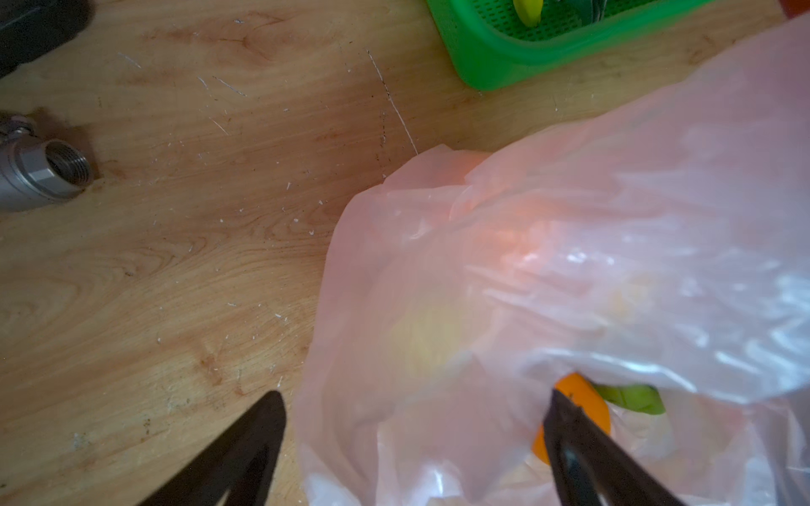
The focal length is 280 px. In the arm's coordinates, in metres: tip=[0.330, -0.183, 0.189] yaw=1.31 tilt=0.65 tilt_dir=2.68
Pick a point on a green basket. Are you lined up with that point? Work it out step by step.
Green basket: pixel (499, 51)
Where the gripper would land if lowered vertically: (381, 335)
Offset right in the picture ≈ 0.077 m
Offset up in the picture ≈ 0.199 m
Picture right, in the arm's axes = (cos(yaw), sin(yaw)) = (cos(1.31), sin(1.31)) = (0.258, 0.966)
Picture up, in the arm's axes = (-sin(yaw), cos(yaw)) = (-0.966, 0.258)
Move = offset right · picture right + offset up · picture up = 0.077 · (0.258, 0.966) + 0.199 · (-0.966, 0.258) = (-0.172, 0.126) m
Goal = tip + move = (0.330, -0.183) + (-0.172, 0.126) = (0.158, -0.057) m
Distance to move = √((-0.172)² + 0.126²) = 0.213 m
Lined up (within 0.02 m)? 0.213 ≥ 0.02, so no
